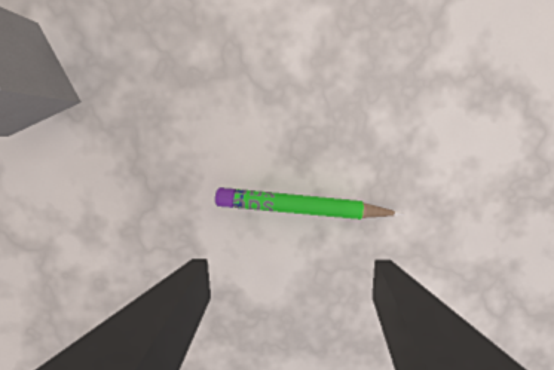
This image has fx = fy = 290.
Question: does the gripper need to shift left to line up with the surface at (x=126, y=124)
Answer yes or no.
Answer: Yes.

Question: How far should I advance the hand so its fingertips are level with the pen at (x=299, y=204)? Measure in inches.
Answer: 1.4

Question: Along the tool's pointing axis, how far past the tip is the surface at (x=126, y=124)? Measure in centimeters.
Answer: 4.7

